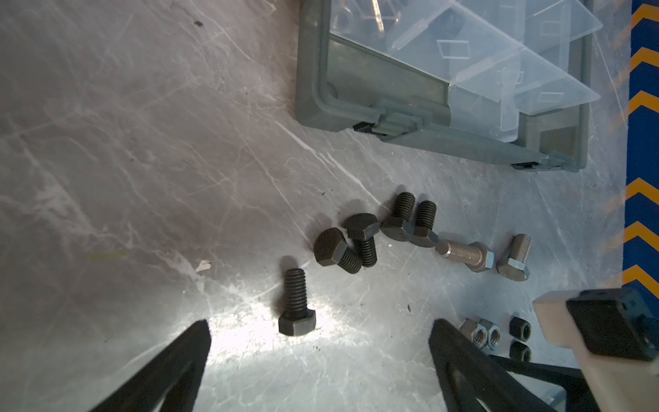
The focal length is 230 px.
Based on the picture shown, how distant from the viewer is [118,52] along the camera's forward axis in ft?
0.372

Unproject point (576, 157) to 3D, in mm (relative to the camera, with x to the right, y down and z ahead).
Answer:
(261, -42, 235)

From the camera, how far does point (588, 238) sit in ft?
1.187

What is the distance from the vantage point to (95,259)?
0.112 meters

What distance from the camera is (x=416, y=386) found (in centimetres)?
20.6

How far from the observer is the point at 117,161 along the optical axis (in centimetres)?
11.4

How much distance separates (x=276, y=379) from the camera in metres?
0.151

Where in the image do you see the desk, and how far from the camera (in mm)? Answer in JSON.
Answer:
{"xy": [106, 142], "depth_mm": 112}

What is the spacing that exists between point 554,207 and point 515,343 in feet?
0.576

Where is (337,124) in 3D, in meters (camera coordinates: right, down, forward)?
(0.009, -0.042, 0.132)

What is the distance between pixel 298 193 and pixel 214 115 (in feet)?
0.215

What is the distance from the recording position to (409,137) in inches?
6.24

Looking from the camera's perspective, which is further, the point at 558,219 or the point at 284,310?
the point at 558,219

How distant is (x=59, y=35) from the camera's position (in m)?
0.104

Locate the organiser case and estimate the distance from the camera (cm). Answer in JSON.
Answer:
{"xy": [313, 71], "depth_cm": 10.9}

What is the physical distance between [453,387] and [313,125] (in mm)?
134

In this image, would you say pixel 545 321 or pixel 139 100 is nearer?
pixel 139 100

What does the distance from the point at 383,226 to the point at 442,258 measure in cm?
8.5

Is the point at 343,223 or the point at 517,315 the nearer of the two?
the point at 343,223
